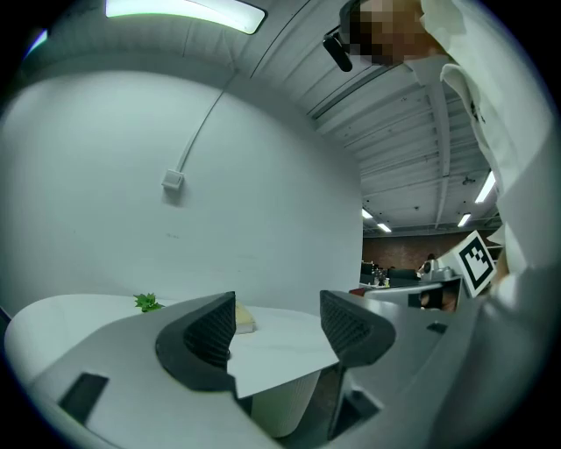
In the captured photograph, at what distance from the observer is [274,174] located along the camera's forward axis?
94.2 cm

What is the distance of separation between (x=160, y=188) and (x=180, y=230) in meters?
0.246

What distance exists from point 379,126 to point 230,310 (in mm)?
2163

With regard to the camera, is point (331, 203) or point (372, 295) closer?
point (372, 295)

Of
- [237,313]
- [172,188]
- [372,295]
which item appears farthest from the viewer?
[172,188]

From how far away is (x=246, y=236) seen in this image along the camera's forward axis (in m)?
0.784

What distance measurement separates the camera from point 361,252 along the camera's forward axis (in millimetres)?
1594

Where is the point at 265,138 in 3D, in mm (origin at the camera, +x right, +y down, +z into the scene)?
(-122, -690, 926)

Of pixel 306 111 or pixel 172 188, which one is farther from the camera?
pixel 306 111

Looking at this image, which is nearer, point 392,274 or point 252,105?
point 252,105

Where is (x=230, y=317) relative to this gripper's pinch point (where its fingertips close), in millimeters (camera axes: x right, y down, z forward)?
(-45, 15, -27)

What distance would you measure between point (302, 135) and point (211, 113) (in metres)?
0.865

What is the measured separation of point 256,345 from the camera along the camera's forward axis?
0.360 m

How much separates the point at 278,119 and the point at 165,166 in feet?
3.312

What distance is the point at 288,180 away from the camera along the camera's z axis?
1.008 m

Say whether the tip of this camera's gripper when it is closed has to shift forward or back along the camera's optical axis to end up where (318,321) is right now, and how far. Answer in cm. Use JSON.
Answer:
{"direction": "forward", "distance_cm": 47.9}

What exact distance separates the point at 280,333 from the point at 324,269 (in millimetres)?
793

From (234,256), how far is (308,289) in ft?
2.206

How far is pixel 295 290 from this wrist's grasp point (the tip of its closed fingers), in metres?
0.946

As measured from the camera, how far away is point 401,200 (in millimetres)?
2705

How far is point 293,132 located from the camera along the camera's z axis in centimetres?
111.0

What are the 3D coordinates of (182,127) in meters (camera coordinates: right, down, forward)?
(-0.611, -0.614, 0.599)

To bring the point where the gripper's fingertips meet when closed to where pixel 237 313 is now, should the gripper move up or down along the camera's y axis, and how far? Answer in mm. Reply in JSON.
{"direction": "down", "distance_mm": 323}

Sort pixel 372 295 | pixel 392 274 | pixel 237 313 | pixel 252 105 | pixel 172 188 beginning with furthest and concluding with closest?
pixel 392 274
pixel 252 105
pixel 172 188
pixel 237 313
pixel 372 295

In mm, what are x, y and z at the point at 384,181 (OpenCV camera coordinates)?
(2131, -902, 2243)

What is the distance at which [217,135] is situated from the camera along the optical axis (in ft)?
2.380

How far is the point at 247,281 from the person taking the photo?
753 millimetres
